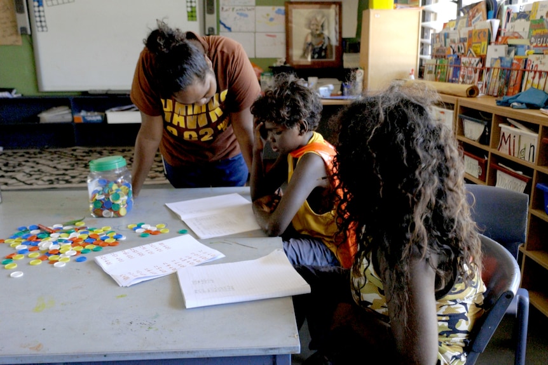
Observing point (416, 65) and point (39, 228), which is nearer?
point (39, 228)

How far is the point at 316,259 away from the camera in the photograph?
139 centimetres

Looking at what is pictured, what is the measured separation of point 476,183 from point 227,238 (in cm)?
163

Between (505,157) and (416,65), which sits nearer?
(505,157)

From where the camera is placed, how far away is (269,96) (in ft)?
4.97

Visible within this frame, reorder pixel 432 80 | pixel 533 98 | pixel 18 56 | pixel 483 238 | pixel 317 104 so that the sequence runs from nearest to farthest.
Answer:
pixel 483 238 < pixel 317 104 < pixel 533 98 < pixel 432 80 < pixel 18 56

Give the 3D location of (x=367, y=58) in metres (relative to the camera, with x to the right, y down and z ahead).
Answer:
(0.73, -0.97, 3.58)

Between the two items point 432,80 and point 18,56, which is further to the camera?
point 18,56

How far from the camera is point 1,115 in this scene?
15.4 ft

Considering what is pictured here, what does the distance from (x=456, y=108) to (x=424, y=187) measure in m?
1.84

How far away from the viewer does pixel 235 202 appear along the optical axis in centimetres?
160

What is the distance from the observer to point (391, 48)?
3566 millimetres

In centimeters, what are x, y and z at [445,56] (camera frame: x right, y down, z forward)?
(119, -88, 317)

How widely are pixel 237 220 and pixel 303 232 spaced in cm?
24

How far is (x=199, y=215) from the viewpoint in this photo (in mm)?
1460

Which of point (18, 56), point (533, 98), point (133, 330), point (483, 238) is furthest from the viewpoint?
point (18, 56)

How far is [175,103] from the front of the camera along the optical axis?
5.48ft

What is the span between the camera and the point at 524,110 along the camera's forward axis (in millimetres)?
1920

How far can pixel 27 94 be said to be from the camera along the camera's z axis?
4.61 metres

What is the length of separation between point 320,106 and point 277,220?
486 millimetres

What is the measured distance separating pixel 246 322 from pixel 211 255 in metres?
0.32

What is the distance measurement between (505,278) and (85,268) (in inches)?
37.8

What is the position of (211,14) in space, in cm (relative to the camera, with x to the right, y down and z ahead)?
(-62, -166, 451)
